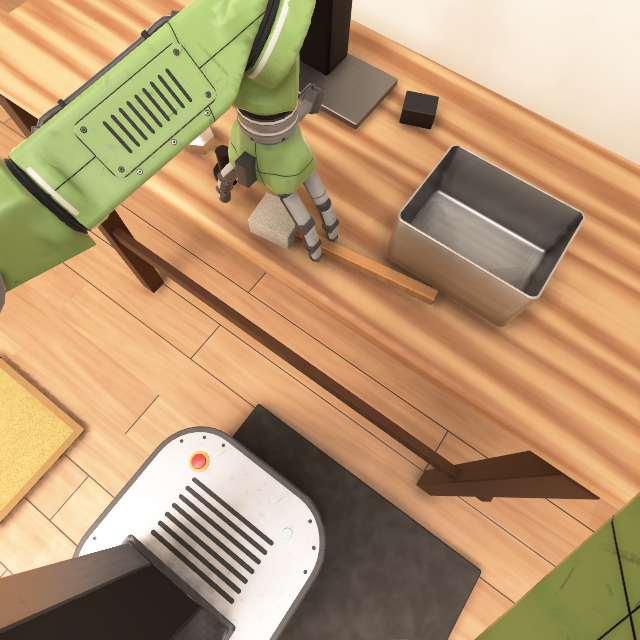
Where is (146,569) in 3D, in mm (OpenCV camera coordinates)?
(-342, 492, 862)

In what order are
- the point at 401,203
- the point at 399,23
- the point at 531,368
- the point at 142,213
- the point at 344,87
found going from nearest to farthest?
1. the point at 531,368
2. the point at 401,203
3. the point at 344,87
4. the point at 399,23
5. the point at 142,213

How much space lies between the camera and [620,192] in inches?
25.02

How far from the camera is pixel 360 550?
1151 mm

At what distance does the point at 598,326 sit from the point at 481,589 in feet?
3.00

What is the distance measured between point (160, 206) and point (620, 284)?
55.73 inches

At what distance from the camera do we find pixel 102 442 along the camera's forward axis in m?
1.25

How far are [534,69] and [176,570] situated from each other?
51.62 inches

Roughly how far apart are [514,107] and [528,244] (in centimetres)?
25.4

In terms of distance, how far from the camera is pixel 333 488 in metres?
1.21

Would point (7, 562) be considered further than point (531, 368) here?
Yes

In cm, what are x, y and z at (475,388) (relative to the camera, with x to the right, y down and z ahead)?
(18.6, 8.2, 52.2)

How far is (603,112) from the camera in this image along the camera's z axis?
92.1 cm

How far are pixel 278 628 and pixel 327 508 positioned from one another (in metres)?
0.34

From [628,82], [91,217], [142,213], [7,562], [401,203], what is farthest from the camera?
[142,213]

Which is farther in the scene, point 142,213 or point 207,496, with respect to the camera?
point 142,213

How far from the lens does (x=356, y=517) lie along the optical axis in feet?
3.87

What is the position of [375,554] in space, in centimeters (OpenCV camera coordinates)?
(14.6, 61.7, 114.8)

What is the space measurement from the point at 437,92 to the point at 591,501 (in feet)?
3.86

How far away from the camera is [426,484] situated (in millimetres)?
1126

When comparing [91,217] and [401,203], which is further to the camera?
[401,203]

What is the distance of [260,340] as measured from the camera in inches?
40.66

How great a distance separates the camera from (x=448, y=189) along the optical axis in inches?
24.02
